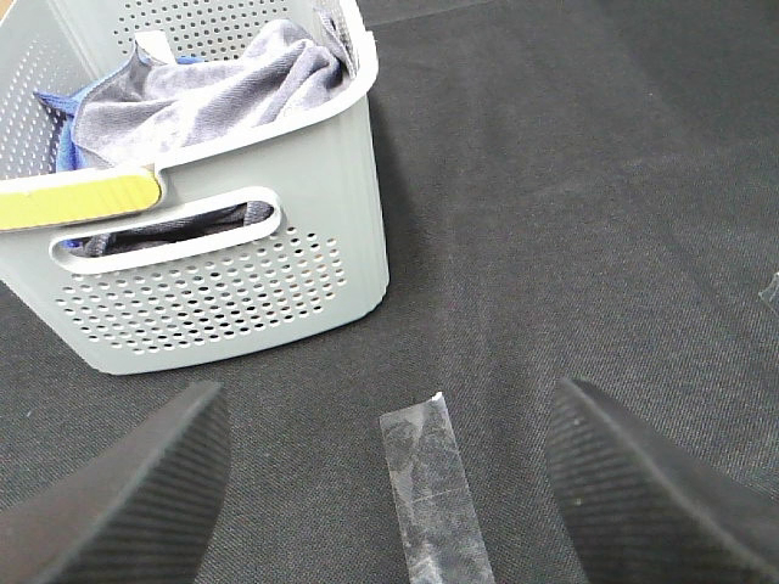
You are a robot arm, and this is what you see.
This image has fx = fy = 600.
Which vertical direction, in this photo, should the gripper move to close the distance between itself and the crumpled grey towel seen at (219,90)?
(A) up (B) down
A
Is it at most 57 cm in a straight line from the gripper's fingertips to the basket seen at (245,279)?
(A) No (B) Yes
B
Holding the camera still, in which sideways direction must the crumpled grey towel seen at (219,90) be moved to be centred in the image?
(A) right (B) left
A
